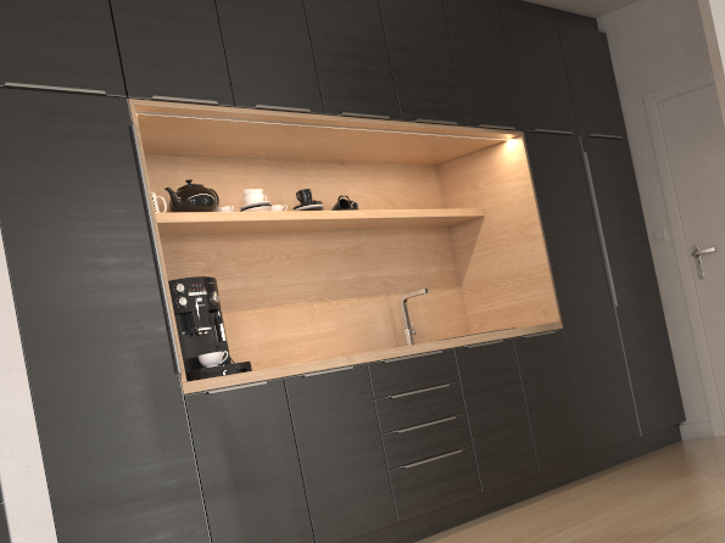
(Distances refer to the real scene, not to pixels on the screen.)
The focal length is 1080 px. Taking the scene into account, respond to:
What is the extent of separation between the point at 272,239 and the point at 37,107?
1707 millimetres

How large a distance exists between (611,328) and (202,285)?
2.89m

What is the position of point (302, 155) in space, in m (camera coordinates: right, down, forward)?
(-0.29, -0.57, 5.33)

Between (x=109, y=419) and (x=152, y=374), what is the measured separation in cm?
25

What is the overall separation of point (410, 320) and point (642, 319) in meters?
1.58

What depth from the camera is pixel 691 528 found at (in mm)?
3754

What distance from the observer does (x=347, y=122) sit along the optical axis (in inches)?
191

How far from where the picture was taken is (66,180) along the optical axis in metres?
3.67

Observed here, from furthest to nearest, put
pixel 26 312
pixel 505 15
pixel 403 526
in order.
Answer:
pixel 505 15 → pixel 403 526 → pixel 26 312

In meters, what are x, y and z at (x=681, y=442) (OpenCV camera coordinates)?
(1.94, 1.04, 6.53)

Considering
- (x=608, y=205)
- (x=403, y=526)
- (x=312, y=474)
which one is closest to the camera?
(x=312, y=474)

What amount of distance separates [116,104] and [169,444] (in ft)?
4.04

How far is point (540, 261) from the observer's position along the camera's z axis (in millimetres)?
5862

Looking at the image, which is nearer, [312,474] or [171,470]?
[171,470]

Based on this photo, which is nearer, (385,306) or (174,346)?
(174,346)

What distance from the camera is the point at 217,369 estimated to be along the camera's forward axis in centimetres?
399

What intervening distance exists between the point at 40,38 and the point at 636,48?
4168 mm

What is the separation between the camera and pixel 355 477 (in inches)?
173

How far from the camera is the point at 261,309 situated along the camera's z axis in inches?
198

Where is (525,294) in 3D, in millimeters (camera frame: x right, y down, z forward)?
(894, 125, 5932)

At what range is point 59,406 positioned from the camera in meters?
3.46

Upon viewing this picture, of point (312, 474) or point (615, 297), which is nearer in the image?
point (312, 474)

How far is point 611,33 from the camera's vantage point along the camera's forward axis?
6879 millimetres
